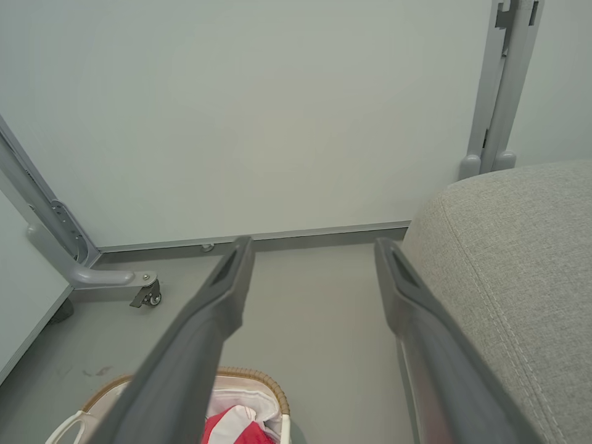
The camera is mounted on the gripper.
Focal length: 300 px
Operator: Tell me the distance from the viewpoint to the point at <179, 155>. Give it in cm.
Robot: 65 cm
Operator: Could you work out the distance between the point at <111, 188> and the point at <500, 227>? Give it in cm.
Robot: 76 cm
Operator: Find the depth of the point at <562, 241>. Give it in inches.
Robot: 10 in
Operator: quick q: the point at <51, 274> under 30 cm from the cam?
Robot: no
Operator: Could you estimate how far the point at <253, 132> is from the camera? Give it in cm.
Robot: 61 cm
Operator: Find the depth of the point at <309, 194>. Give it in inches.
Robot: 27 in
